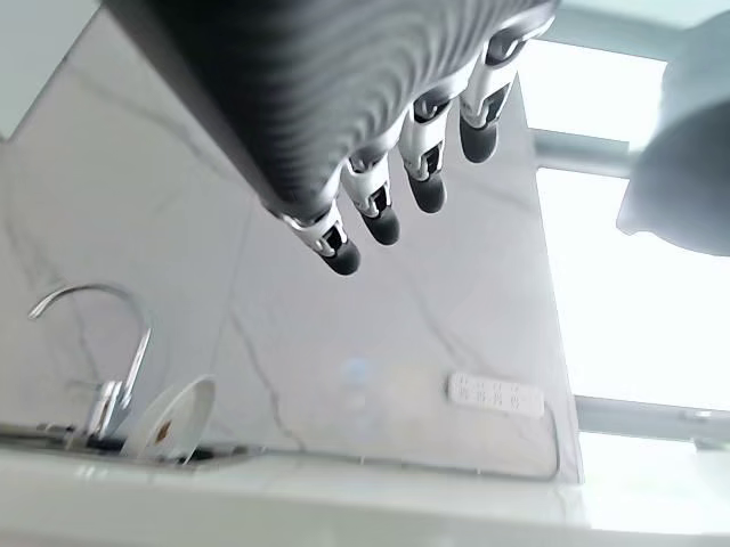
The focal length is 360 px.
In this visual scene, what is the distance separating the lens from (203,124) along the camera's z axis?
6.7cm

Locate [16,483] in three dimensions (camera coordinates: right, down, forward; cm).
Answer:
(-19.0, 10.1, 18.8)

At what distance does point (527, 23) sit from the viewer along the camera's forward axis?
7.9cm

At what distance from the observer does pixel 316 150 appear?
0.241ft

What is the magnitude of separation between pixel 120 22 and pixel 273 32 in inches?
0.84

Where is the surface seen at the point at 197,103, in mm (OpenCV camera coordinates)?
(-29, -32, 60)

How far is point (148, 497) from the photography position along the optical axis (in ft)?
0.66

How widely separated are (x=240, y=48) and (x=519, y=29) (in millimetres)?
66

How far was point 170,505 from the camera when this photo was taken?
0.20 m

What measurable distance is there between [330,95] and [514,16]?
41mm

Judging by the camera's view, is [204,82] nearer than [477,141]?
Yes

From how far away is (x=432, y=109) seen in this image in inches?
4.58

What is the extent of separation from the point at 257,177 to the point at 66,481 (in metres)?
0.23

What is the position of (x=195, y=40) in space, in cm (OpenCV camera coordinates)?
(-2.5, -3.6, 5.0)

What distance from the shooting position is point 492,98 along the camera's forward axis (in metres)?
0.14

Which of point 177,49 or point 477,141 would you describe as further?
point 477,141

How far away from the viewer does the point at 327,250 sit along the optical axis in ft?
0.47

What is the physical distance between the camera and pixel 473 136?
0.515ft
